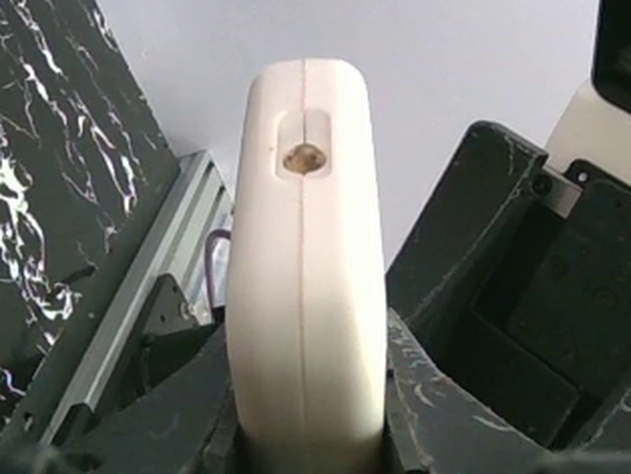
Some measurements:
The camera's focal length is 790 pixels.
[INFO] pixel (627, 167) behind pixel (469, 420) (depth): 11.6 cm
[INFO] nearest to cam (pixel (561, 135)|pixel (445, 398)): Pixel (445, 398)
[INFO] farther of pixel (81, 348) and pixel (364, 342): Pixel (81, 348)
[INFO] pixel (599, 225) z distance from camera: 20.2 cm
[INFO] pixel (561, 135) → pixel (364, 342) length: 15.5 cm
